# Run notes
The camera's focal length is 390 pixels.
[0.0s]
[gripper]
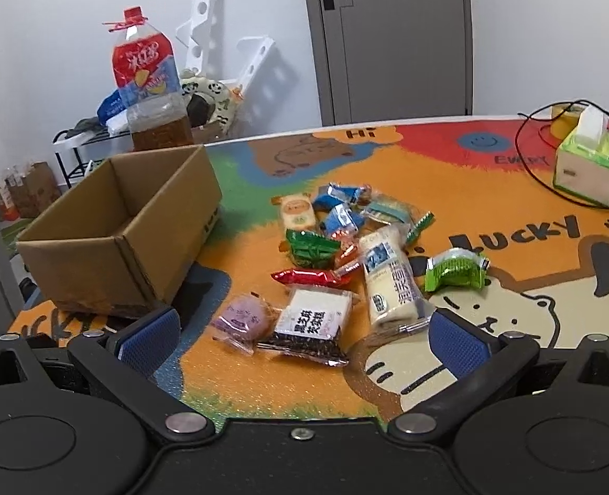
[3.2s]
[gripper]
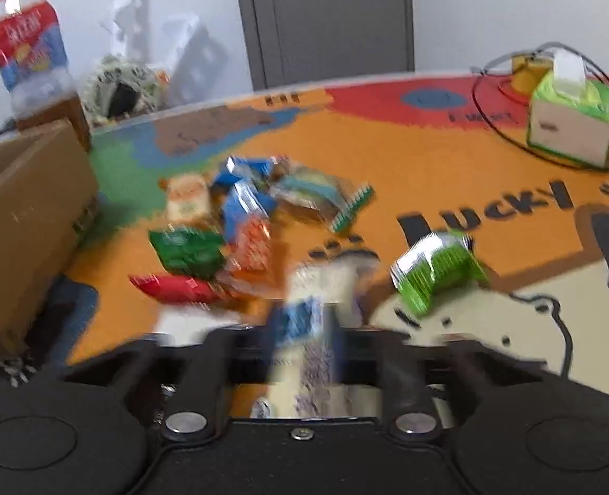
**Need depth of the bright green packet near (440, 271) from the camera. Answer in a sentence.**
The bright green packet near (440, 271) is at a depth of 21.7 centimetres.

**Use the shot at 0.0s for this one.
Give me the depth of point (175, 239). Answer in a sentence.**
The camera is separated from point (175, 239) by 37.1 centimetres.

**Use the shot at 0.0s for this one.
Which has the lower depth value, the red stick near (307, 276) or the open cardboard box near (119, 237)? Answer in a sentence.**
For the red stick near (307, 276) versus the open cardboard box near (119, 237), closer to the camera is the open cardboard box.

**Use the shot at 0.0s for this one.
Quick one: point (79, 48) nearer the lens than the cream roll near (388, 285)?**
No.

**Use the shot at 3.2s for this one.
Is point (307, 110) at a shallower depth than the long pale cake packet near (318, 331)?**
No.

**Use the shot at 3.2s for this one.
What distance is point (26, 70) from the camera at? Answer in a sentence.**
The depth of point (26, 70) is 38.8 centimetres.

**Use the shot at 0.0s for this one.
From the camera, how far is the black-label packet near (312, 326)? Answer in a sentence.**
Along the camera's viewing axis, the black-label packet near (312, 326) is 29.2 centimetres out.

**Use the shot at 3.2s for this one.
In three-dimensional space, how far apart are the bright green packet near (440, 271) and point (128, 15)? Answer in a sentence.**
Measured in 3D, the distance from the bright green packet near (440, 271) to point (128, 15) is 187.9 centimetres.

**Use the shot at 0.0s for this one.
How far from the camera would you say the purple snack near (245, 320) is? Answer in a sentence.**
The depth of the purple snack near (245, 320) is 31.5 centimetres.

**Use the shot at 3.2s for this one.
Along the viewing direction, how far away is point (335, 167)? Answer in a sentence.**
The camera sees point (335, 167) at a depth of 36.8 centimetres.

